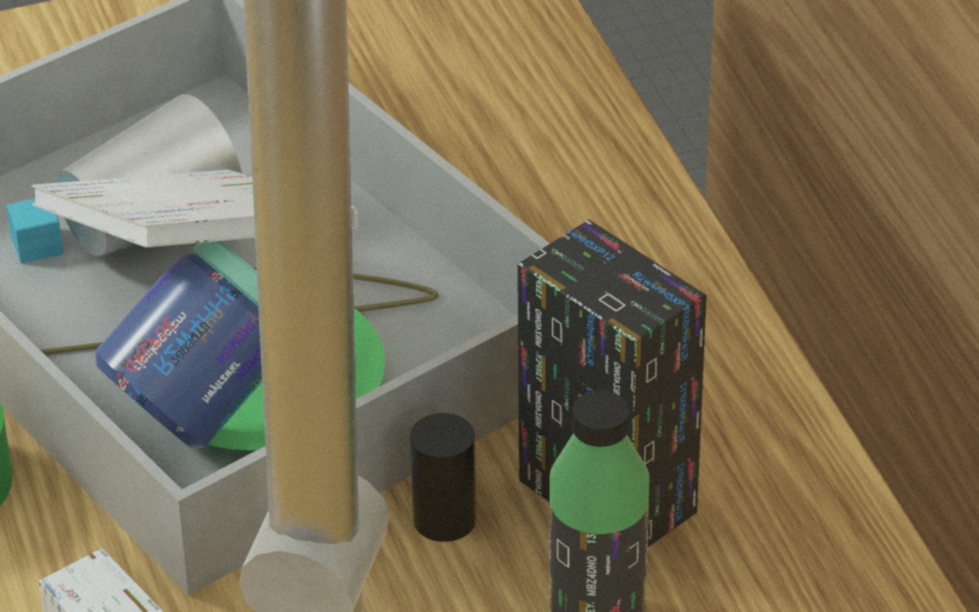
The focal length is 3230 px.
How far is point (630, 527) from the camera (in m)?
1.738
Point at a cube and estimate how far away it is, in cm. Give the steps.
Pixel: (34, 231)
Edges: (28, 199), (41, 258)
Size in pixels = √((41 - 28)² + (258 - 199)²) = 60 px
Real size ≈ 3.8 cm
Depth = focal length · real size / size in pixels = 3230 · 3.8 / 60 = 204.6 cm
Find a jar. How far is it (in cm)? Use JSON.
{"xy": [190, 344], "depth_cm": 183.8}
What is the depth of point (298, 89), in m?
1.460
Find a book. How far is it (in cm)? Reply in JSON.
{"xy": [160, 206], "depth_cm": 187.9}
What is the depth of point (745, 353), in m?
1.989
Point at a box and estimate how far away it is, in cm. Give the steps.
Pixel: (616, 347)
Edges: (519, 379), (702, 387)
Size in pixels = √((702 - 519)² + (387 - 379)²) = 183 px
Real size ≈ 10.8 cm
Depth = focal length · real size / size in pixels = 3230 · 10.8 / 183 = 190.6 cm
